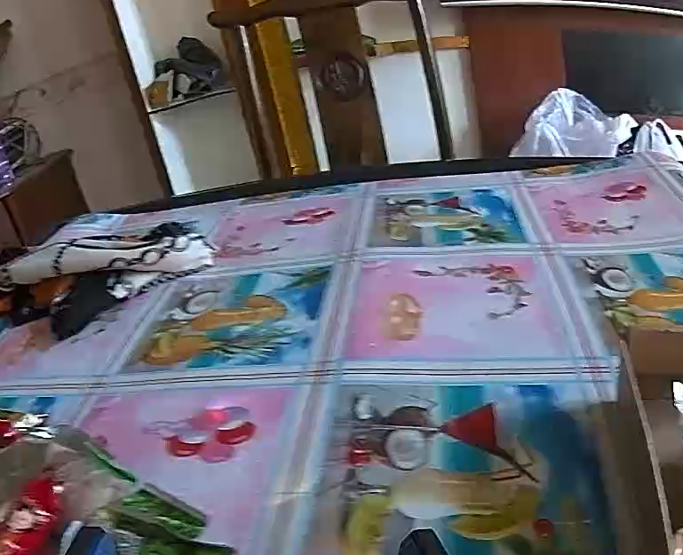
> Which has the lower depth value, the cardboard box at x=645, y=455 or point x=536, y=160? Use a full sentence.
Of the cardboard box at x=645, y=455 and point x=536, y=160, nearest the camera position is the cardboard box at x=645, y=455.
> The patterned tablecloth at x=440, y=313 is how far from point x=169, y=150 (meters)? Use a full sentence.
Between point x=169, y=150 and the patterned tablecloth at x=440, y=313, the distance is 1.306 meters.
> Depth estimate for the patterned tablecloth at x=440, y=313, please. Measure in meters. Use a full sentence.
Seen from the camera, the patterned tablecloth at x=440, y=313 lies at a depth of 0.334 meters.
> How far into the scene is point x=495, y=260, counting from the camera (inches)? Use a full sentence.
Point x=495, y=260 lies at roughly 15.3 inches from the camera.
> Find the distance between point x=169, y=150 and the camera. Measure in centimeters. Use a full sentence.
Point x=169, y=150 sits 146.2 centimeters from the camera.
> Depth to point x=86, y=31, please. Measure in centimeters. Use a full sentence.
Point x=86, y=31 sits 145.2 centimeters from the camera.
